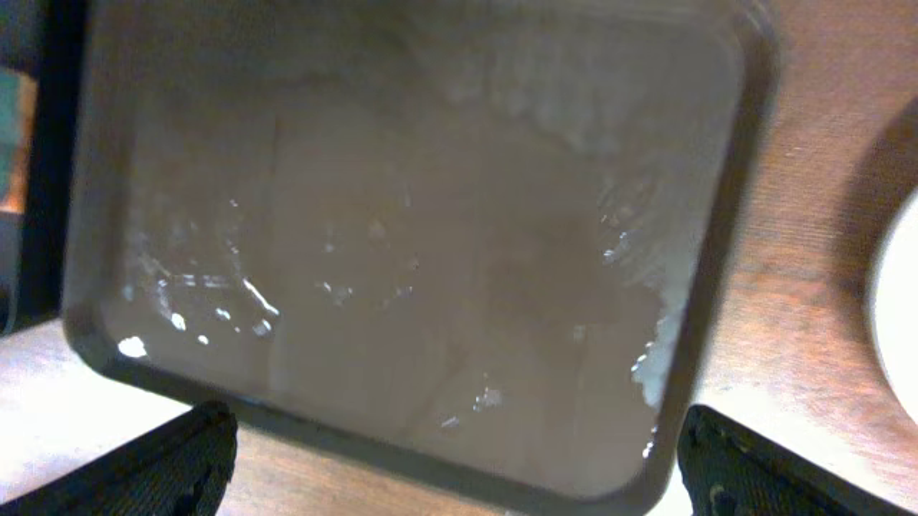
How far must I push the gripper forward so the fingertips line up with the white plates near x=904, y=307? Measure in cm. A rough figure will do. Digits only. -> 13
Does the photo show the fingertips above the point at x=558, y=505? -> yes
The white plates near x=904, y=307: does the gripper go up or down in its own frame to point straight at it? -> down
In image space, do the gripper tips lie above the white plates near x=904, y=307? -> no
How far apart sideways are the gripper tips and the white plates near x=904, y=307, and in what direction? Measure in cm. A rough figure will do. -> 22 to the right
